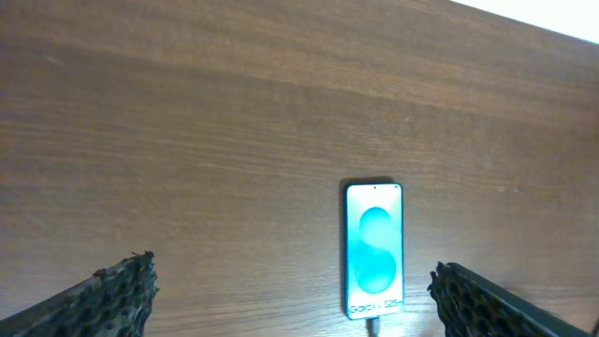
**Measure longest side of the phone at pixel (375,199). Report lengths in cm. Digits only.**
15.5

